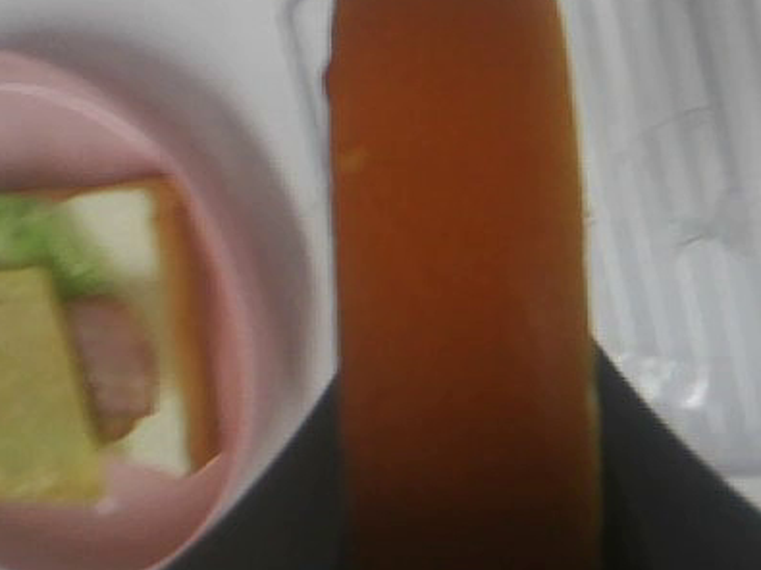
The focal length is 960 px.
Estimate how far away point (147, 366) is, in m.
0.341
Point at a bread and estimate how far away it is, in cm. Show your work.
Location: (463, 316)
Endpoints: (338, 281), (582, 269)
Size in the image = √((582 - 338)² + (281 - 269)²) = 244 px
Actual size ≈ 1.9 cm
Distance = focal length × actual size / size in the image = 960 × 1.9 / 244 = 7.5 cm
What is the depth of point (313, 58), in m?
0.338
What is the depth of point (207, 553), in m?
0.074
